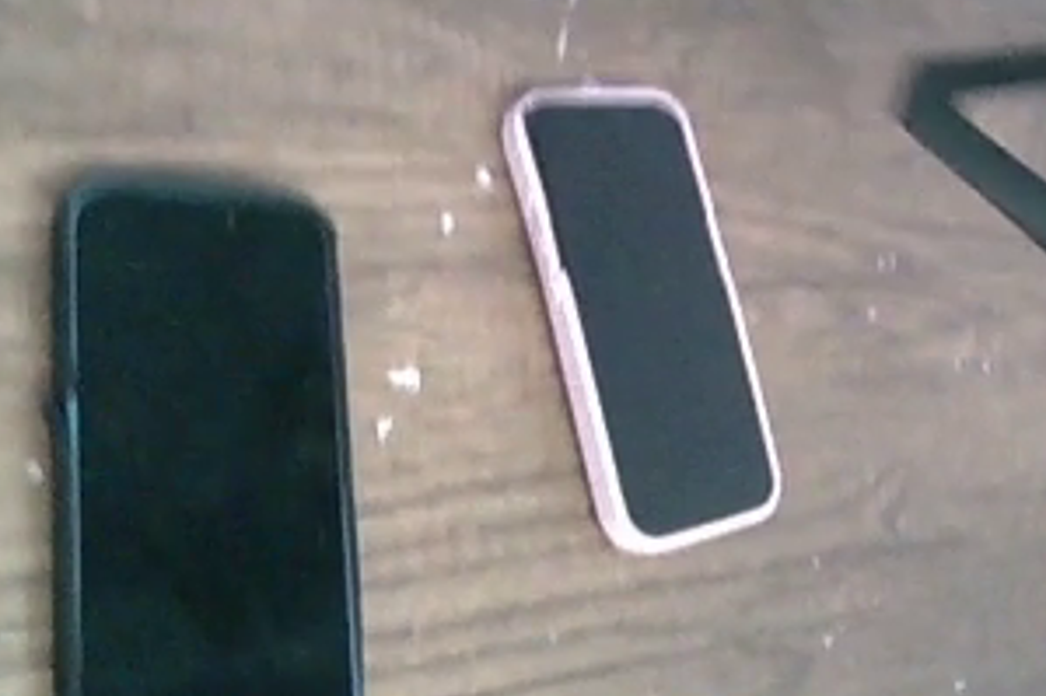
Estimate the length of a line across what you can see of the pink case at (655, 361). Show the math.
Real size ~ 15.7 cm
Opposite edges: (585, 84), (701, 541)
Apparent size = sqrt((701 - 585)**2 + (541 - 84)**2) = 471 px
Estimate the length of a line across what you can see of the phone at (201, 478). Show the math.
Real size ~ 7.5 cm
Opposite edges: (54, 481), (347, 477)
Apparent size = sqrt((347 - 54)**2 + (481 - 477)**2) = 293 px
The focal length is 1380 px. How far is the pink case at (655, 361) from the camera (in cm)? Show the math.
Distance from the camera = focal length * real size / apparent size = 1380 * 15.7 / 471 = 46.0 cm
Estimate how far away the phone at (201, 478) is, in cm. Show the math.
Distance from the camera = focal length * real size / apparent size = 1380 * 7.5 / 293 = 35.3 cm
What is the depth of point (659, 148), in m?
0.477
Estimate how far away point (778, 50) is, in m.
0.556
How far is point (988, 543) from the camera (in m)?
0.549
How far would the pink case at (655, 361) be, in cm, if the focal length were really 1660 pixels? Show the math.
Distance from the camera = focal length * real size / apparent size = 1660 * 15.7 / 471 = 55.3 cm
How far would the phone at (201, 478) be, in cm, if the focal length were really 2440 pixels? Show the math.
Distance from the camera = focal length * real size / apparent size = 2440 * 7.5 / 293 = 62.5 cm
